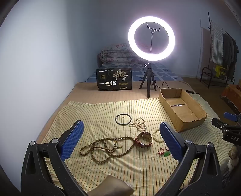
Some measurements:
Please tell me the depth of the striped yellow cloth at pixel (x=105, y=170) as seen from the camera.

I'd estimate 21.0 cm.

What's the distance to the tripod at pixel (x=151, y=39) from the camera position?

Looks like 41.8 cm.

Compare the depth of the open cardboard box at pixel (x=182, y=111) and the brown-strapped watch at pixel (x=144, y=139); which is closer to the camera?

The brown-strapped watch sits closer.

